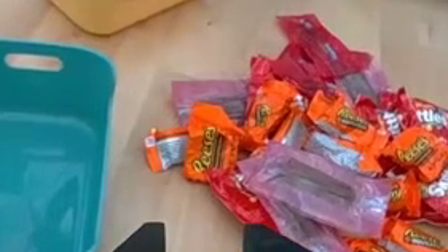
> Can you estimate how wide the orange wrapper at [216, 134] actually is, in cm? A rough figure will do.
Approximately 4 cm
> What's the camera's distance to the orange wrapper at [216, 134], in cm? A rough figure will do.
Approximately 44 cm
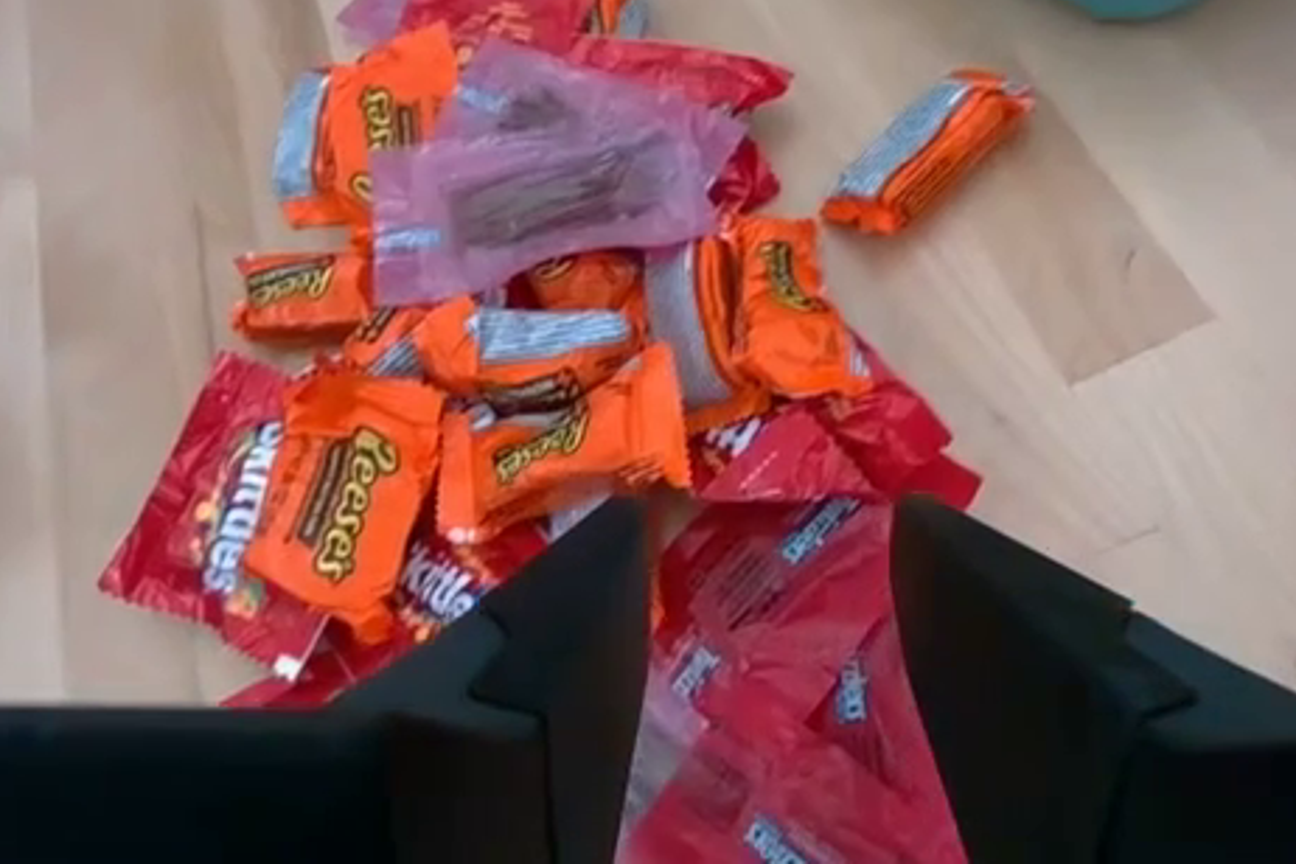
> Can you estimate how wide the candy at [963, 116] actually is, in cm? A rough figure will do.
Approximately 3 cm
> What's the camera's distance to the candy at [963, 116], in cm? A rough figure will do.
Approximately 29 cm
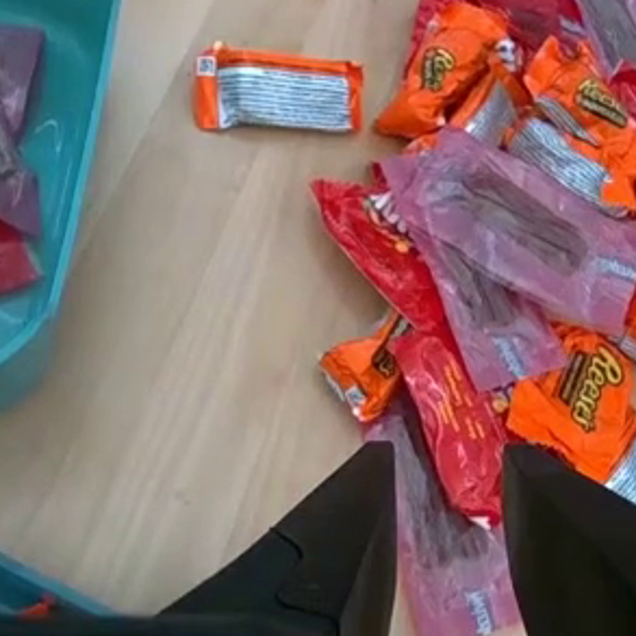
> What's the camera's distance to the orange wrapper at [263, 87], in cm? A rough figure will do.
Approximately 31 cm
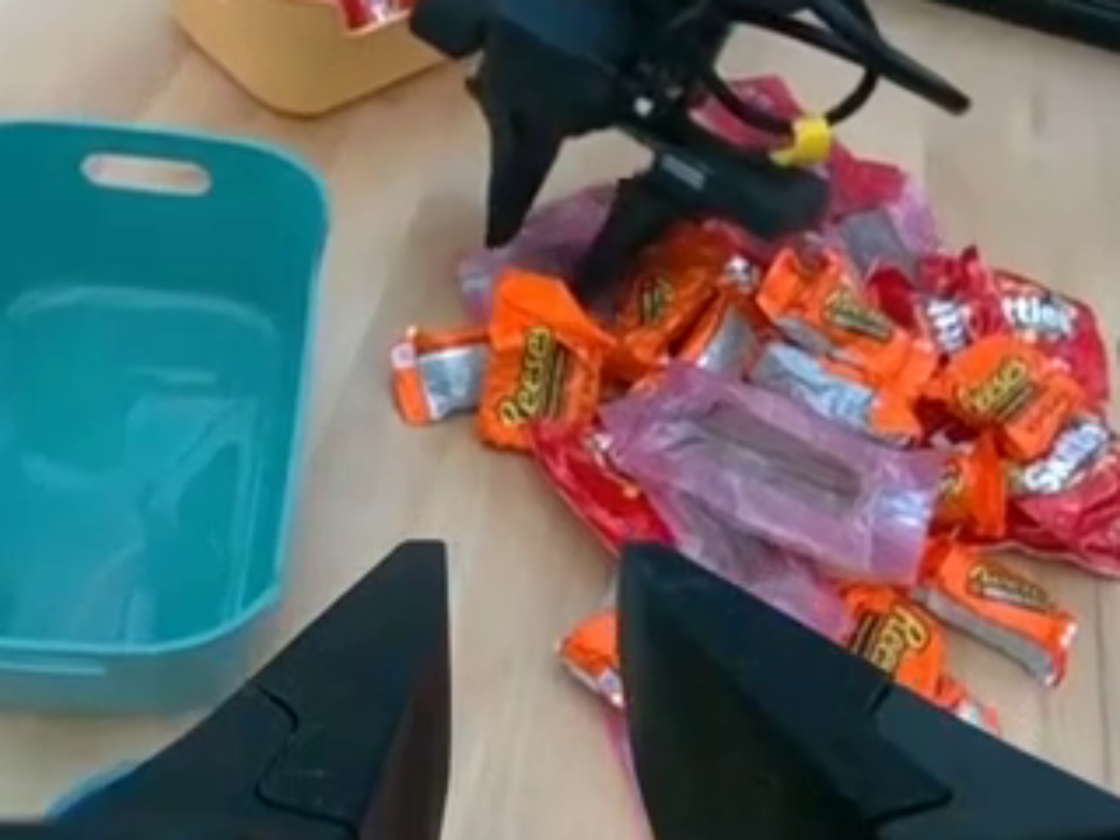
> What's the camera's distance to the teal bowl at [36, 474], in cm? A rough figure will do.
Approximately 41 cm
